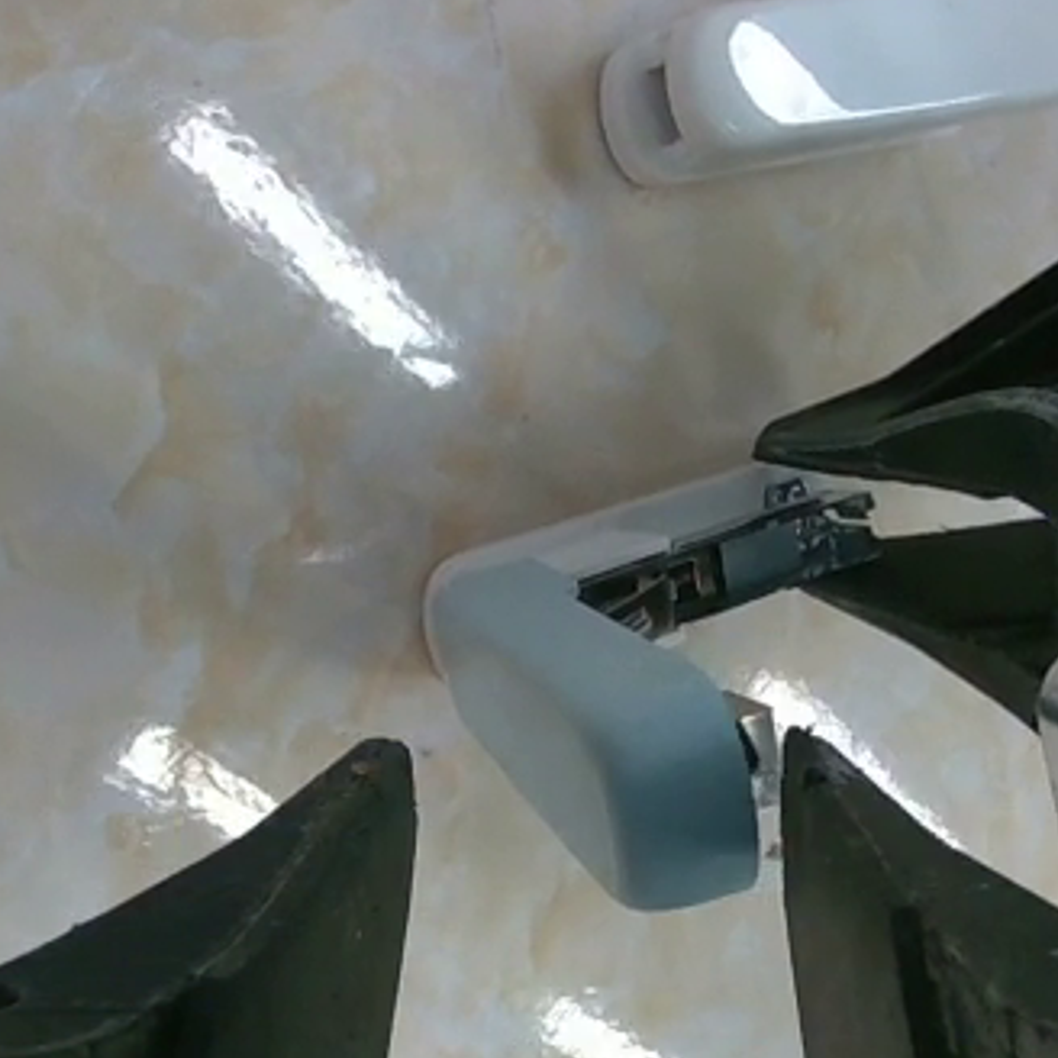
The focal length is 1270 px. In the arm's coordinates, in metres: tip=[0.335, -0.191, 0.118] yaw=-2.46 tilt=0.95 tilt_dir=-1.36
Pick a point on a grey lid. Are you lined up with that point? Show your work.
Grey lid: pixel (572, 704)
Going straight down, the gripper lands at: (592, 770)
Error right in the image ≈ 0.004 m
Error up in the image ≈ 0.006 m
Image right, in the arm's axes = (cos(yaw), sin(yaw)) = (cos(-2.46), sin(-2.46)) = (-0.777, -0.630)
Image up, in the arm's axes = (-sin(yaw), cos(yaw)) = (0.630, -0.777)
Move = error right · image right + error up · image up = 0.004 · (-0.777, -0.630) + 0.006 · (0.630, -0.777) = (0.001, -0.007) m
Target = tip + move = (0.335, -0.191) + (0.001, -0.007) = (0.336, -0.198) m
Distance to move = √(0.001² + (-0.007)²) = 0.007 m
Lined up (within 0.02 m)? 0.007 < 0.02, so yes
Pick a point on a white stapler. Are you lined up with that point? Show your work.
White stapler: pixel (862, 66)
Going straight down, the gripper lands at: (592, 770)
Error right in the image ≈ 0.097 m
Error up in the image ≈ 0.117 m
Image right, in the arm's axes = (cos(yaw), sin(yaw)) = (cos(-2.46), sin(-2.46)) = (-0.777, -0.630)
Image up, in the arm's axes = (-sin(yaw), cos(yaw)) = (0.630, -0.777)
Move = error right · image right + error up · image up = 0.097 · (-0.777, -0.630) + 0.117 · (0.630, -0.777) = (-0.002, -0.152) m
Target = tip + move = (0.335, -0.191) + (-0.002, -0.152) = (0.333, -0.343) m
Distance to move = √((-0.002)² + (-0.152)²) = 0.152 m
Lined up (within 0.02 m)? 0.152 ≥ 0.02, so no
